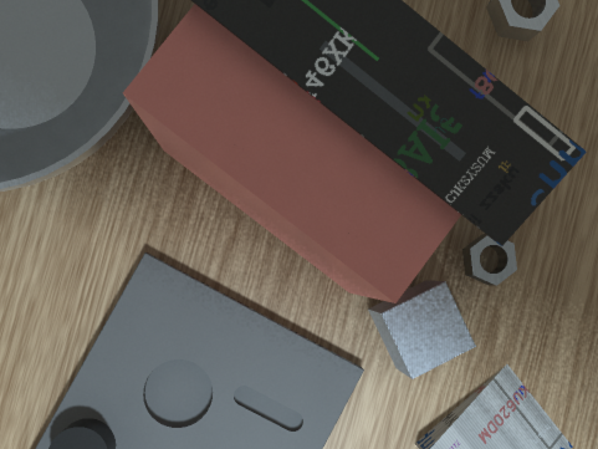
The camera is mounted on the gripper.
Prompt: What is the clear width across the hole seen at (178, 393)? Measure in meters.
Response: About 0.036m

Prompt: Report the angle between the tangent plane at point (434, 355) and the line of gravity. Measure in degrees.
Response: About 90°

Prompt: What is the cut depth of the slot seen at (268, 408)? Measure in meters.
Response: About 0.004m

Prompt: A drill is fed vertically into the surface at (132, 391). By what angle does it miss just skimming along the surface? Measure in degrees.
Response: About 90°

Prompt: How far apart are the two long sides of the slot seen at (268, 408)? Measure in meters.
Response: About 0.011m

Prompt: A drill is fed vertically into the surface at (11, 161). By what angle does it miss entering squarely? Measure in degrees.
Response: About 45°

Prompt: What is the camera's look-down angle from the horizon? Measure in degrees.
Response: About 84°

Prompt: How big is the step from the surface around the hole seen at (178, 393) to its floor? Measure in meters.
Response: About 0.006m

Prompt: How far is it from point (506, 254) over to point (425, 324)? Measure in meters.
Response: About 0.069m

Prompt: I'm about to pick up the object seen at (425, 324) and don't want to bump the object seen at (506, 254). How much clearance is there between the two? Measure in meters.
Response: About 0.022m

